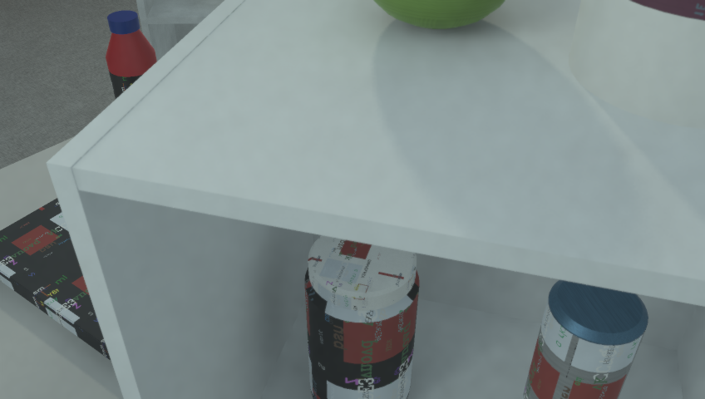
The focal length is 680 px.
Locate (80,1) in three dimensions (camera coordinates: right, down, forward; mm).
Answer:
(-1051, -765, 2640)

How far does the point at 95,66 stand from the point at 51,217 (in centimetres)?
173.8

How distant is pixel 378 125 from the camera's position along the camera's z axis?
25.0cm

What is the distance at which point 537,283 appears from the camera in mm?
516

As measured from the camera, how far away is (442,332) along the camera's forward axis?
20.94 inches

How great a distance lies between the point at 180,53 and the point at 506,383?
335 mm

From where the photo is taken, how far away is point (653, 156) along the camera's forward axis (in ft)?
0.770

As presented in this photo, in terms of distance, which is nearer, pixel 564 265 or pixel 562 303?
pixel 564 265

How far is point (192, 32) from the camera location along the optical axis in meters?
0.311

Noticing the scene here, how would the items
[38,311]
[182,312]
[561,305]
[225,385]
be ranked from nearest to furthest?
[182,312]
[561,305]
[225,385]
[38,311]

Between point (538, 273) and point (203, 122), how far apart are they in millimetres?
130

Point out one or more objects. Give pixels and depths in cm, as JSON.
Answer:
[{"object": "jar", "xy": [360, 319], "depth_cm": 39.7}]

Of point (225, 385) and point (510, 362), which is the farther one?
point (510, 362)

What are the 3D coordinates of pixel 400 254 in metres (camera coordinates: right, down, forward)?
(0.029, 0.033, 0.413)

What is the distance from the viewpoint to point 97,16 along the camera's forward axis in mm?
2528

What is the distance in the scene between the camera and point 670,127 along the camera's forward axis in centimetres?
25.0

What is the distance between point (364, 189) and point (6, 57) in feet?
7.826

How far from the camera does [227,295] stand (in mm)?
387
